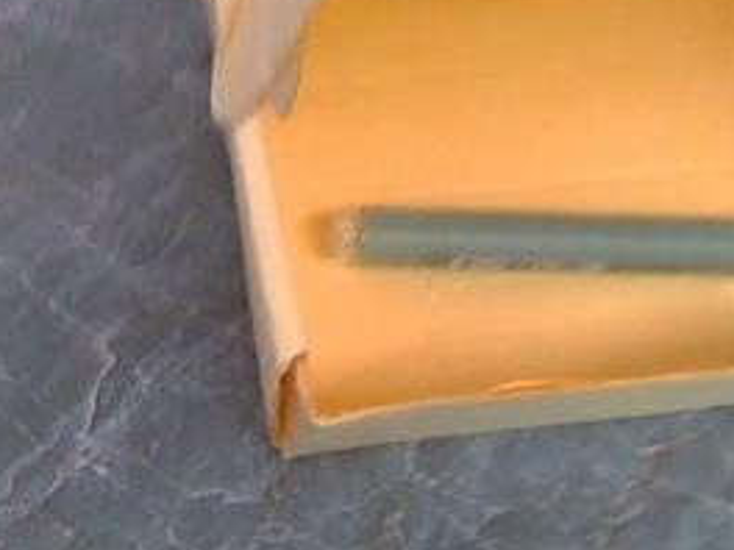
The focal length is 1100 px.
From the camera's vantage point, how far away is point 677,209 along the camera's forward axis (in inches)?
9.12

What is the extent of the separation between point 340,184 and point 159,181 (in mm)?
37

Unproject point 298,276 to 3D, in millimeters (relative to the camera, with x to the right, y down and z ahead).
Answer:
(-14, 0, 212)

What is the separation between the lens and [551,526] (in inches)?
7.90

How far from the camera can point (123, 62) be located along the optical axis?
0.764 ft

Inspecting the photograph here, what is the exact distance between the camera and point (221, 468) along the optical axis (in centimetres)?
19.6

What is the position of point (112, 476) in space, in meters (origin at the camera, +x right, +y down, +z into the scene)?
(-0.046, 0.036, 0.192)

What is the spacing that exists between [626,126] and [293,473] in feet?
0.343

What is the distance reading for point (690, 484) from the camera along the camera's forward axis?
20.8cm

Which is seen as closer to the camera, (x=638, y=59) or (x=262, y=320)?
(x=262, y=320)

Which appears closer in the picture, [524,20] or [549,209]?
[549,209]

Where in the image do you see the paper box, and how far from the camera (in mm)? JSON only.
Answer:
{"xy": [588, 276], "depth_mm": 222}

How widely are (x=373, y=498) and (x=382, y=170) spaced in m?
0.067

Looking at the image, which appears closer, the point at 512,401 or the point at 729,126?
the point at 512,401

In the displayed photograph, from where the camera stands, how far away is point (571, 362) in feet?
0.699

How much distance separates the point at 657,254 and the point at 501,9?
2.60 inches

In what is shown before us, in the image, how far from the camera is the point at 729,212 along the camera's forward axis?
23.3 centimetres

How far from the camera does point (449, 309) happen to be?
8.42 inches
